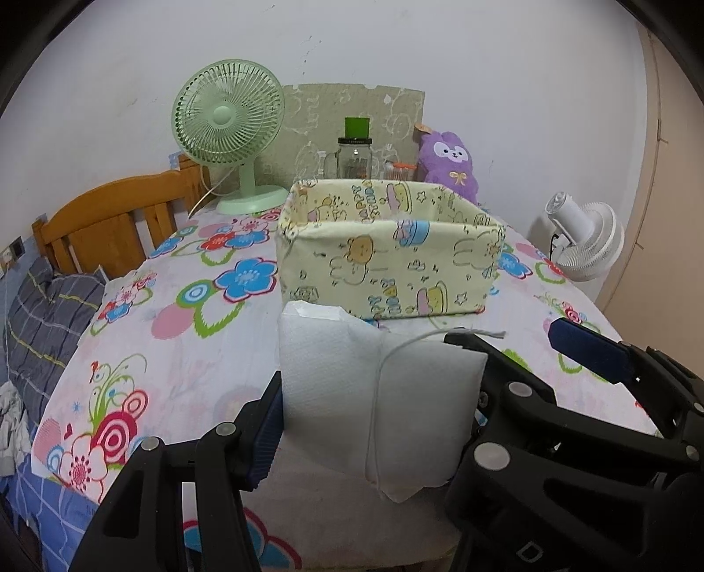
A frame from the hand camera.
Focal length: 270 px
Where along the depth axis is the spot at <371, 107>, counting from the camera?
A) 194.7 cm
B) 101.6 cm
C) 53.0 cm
C)

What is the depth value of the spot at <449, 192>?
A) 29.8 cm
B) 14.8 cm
A)

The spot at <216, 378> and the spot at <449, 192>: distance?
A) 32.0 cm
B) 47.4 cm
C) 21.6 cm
A)

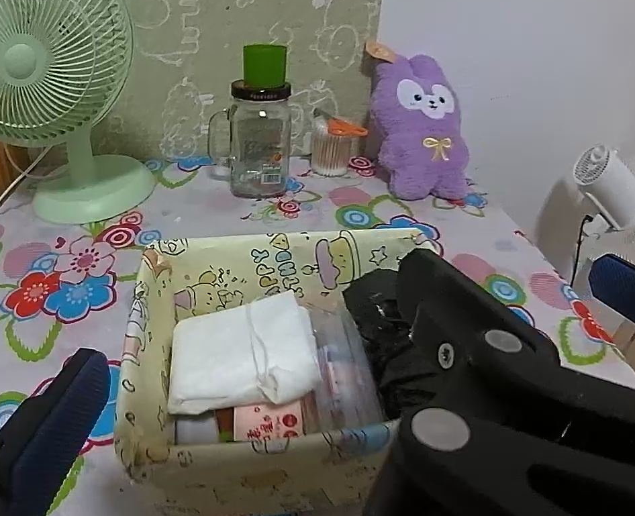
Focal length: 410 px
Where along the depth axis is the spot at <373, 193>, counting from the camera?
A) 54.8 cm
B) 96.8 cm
A)

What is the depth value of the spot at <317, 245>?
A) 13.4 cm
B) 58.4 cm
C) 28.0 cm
C)

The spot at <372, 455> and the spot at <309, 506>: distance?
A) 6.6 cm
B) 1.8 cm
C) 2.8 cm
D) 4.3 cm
A)

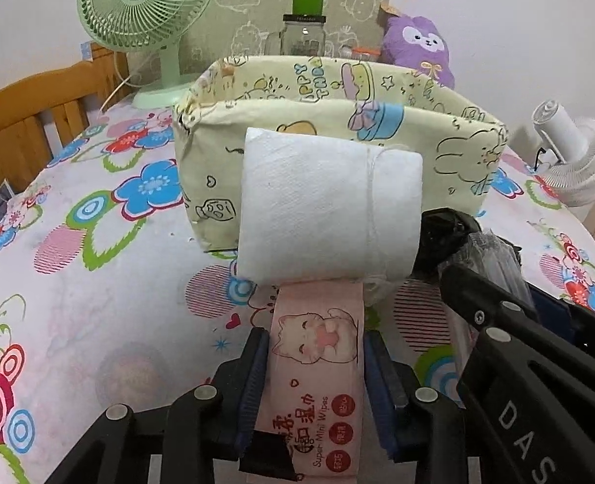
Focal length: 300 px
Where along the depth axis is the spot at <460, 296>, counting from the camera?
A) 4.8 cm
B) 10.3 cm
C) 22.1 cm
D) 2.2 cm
B)

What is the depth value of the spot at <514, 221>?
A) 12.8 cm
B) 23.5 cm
B)

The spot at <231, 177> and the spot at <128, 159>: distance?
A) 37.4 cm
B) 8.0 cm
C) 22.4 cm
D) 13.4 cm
C)

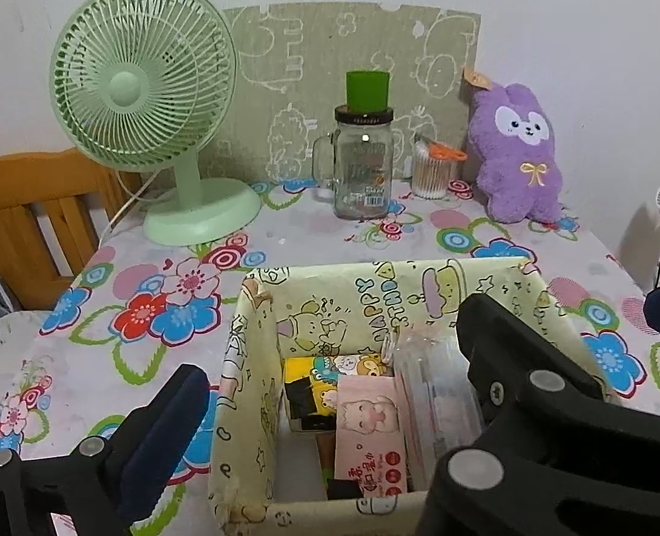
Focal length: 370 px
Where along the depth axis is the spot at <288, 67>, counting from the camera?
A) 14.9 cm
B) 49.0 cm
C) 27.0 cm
B)

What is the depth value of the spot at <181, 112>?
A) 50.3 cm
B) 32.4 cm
B)

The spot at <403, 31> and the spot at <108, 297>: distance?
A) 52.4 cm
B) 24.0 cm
A)

